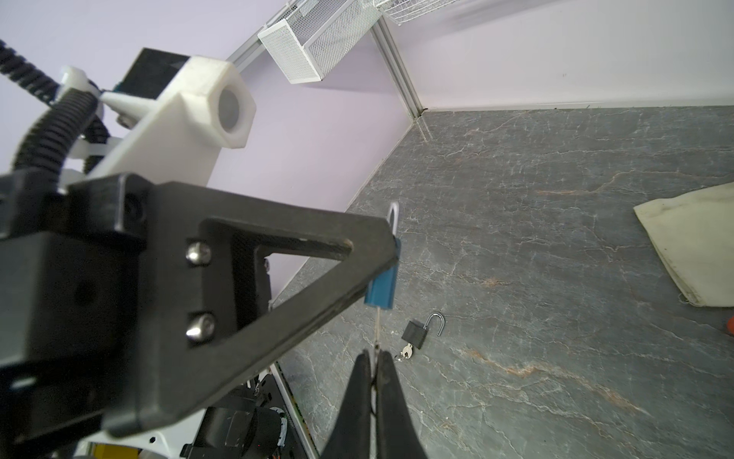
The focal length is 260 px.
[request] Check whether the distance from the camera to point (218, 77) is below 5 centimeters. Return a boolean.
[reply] False
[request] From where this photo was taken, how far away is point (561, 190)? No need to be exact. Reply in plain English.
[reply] Close to 41 centimeters.
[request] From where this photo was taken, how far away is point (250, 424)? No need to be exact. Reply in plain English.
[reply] I'd estimate 35 centimeters.
